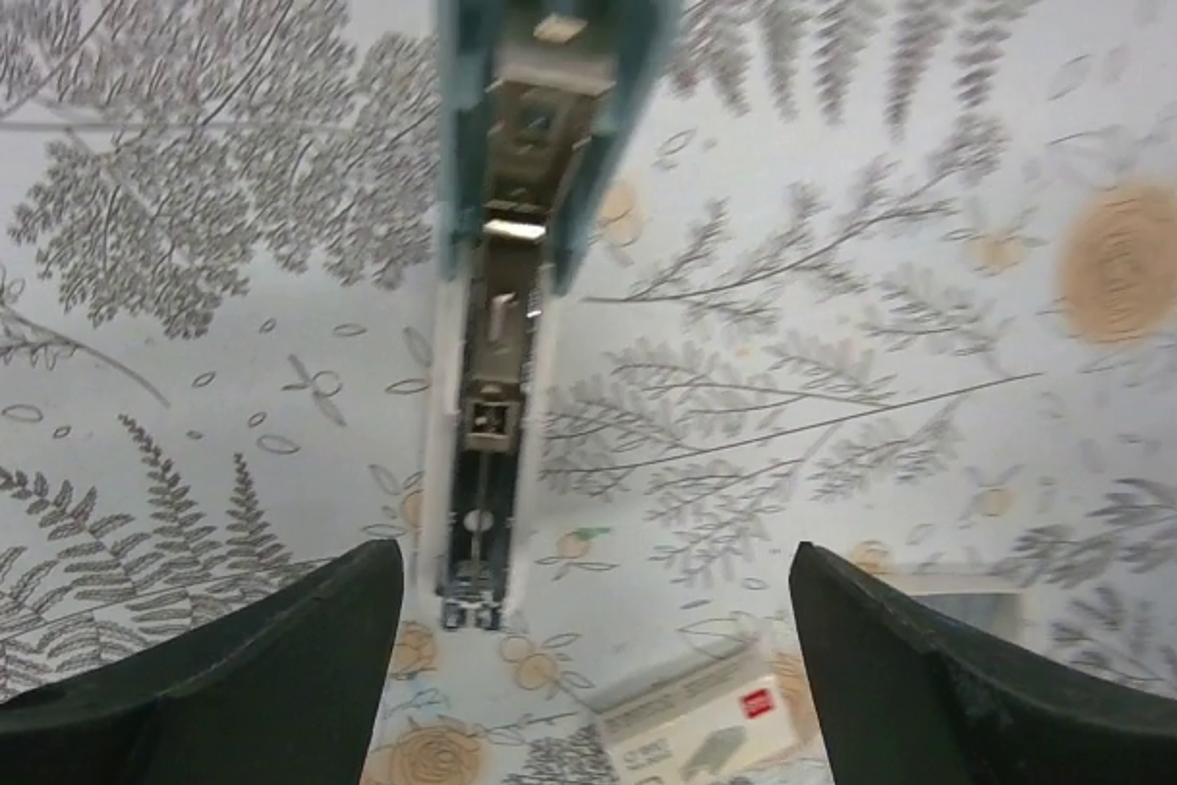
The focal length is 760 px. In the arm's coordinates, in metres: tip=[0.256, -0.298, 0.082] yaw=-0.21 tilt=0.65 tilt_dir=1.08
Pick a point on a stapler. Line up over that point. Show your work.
Stapler: at (547, 82)
Going straight down, the gripper lands at: (552, 477)
Offset right in the picture ≈ -0.013 m
Offset up in the picture ≈ 0.078 m
Picture right, in the arm's axes = (cos(yaw), sin(yaw)) = (cos(-0.21), sin(-0.21)) = (0.978, -0.208)
Picture up, in the arm's axes = (-sin(yaw), cos(yaw)) = (0.208, 0.978)
Move = offset right · picture right + offset up · picture up = -0.013 · (0.978, -0.208) + 0.078 · (0.208, 0.978) = (0.004, 0.079) m
Target = tip + move = (0.256, -0.298) + (0.004, 0.079) = (0.260, -0.219) m
Length of the move = √(0.004² + 0.079²) = 0.079 m
Lined up before the move (within 0.02 m)? 0.079 ≥ 0.02, so no
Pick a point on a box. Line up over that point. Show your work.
Box: at (706, 726)
Going straight down, the gripper lands at: (552, 477)
Offset right in the picture ≈ 0.041 m
Offset up in the picture ≈ -0.073 m
Picture right, in the arm's axes = (cos(yaw), sin(yaw)) = (cos(-0.21), sin(-0.21)) = (0.978, -0.208)
Picture up, in the arm's axes = (-sin(yaw), cos(yaw)) = (0.208, 0.978)
Move = offset right · picture right + offset up · picture up = 0.041 · (0.978, -0.208) + (-0.073) · (0.208, 0.978) = (0.025, -0.080) m
Target = tip + move = (0.256, -0.298) + (0.025, -0.080) = (0.281, -0.378) m
Length of the move = √(0.025² + (-0.080)²) = 0.084 m
Lined up before the move (within 0.02 m)? 0.084 ≥ 0.02, so no
